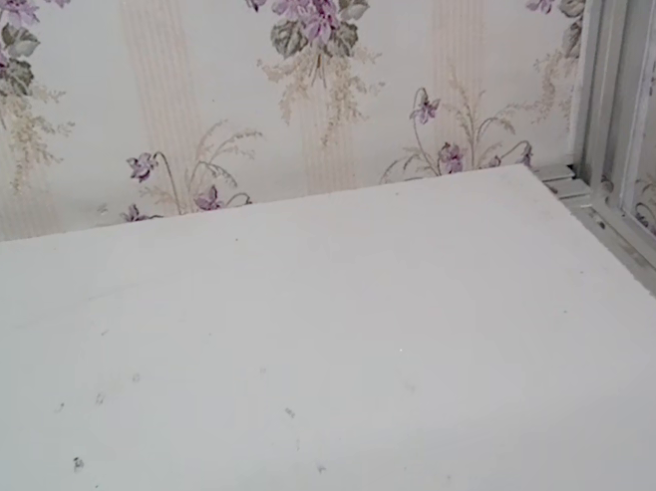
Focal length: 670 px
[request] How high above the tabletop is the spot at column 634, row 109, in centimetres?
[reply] 3.4 centimetres
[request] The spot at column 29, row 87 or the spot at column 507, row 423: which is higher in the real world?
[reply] the spot at column 29, row 87
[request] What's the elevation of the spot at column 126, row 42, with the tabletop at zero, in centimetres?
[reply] 10.3 centimetres
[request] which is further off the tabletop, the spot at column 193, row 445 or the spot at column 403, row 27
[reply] the spot at column 403, row 27
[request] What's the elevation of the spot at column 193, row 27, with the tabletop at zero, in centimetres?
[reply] 10.8 centimetres
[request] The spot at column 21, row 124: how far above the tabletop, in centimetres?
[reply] 6.0 centimetres
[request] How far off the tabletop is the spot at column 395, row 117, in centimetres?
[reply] 3.4 centimetres
